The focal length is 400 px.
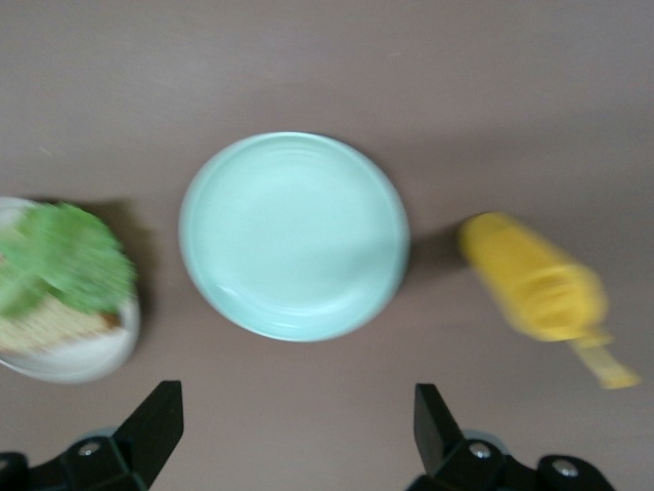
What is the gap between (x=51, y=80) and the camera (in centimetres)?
34.6

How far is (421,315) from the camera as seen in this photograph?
15.83 inches

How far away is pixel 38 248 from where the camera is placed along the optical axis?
1.155 ft

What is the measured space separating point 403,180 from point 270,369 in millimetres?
249

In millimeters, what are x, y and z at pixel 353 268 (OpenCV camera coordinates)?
(25, 22, 380)

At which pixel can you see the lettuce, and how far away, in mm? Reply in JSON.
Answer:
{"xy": [67, 256], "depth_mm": 359}

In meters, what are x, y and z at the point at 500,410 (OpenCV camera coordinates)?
(0.194, 0.184, 0.437)

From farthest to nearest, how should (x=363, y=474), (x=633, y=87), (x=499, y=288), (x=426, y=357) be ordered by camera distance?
(x=363, y=474), (x=426, y=357), (x=633, y=87), (x=499, y=288)

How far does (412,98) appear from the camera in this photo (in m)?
0.333

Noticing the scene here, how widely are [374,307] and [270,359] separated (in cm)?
13.8

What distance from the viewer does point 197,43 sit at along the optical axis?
0.328 m

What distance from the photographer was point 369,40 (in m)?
0.319

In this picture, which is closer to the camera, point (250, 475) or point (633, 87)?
point (633, 87)

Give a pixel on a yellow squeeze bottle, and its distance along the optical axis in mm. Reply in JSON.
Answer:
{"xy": [536, 291], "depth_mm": 233}

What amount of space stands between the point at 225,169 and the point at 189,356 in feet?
0.718

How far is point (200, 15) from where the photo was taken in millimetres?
321

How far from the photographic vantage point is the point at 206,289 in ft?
1.250

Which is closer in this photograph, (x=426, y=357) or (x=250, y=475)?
(x=426, y=357)

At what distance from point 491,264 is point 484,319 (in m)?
0.136
